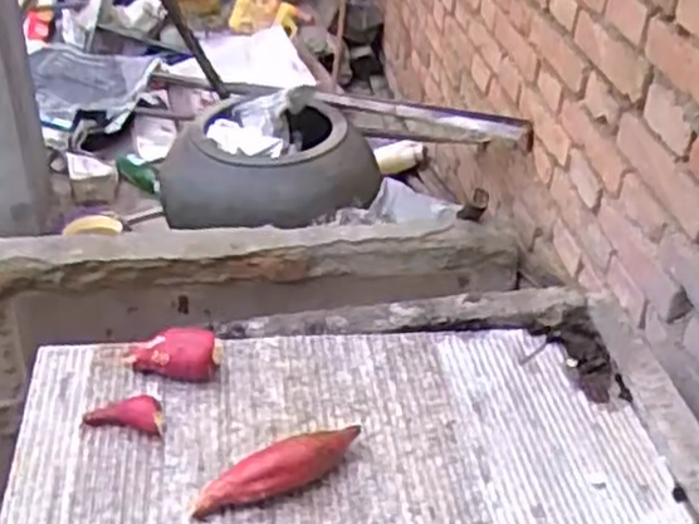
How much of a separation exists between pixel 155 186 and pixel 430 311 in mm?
1521

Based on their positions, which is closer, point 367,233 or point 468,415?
point 468,415

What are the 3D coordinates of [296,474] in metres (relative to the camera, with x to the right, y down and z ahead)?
(-0.045, 0.180, 0.741)

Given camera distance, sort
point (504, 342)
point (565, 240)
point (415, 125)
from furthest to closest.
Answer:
1. point (415, 125)
2. point (565, 240)
3. point (504, 342)

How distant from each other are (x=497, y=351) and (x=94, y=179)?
5.920 feet

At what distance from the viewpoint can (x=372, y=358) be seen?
0.913 m

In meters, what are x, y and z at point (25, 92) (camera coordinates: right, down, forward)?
(-0.729, -0.383, 1.973)

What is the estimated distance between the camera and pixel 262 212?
1796mm

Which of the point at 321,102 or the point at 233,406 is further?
the point at 321,102

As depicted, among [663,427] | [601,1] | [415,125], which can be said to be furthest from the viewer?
[415,125]

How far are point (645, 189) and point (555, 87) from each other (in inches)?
18.09

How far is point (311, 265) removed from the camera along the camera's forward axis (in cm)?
143.7

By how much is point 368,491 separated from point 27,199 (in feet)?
5.474

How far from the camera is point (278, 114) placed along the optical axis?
6.411 ft

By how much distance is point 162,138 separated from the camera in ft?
8.664

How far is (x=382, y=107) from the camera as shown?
1.857m

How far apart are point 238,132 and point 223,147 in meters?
0.057

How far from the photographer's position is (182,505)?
745 mm

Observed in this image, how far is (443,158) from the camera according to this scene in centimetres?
211.3

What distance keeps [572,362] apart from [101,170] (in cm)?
184.3

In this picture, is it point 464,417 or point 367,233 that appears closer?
point 464,417

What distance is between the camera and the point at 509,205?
5.318ft

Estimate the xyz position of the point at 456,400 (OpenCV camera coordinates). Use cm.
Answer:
(10.9, 14.0, 87.8)
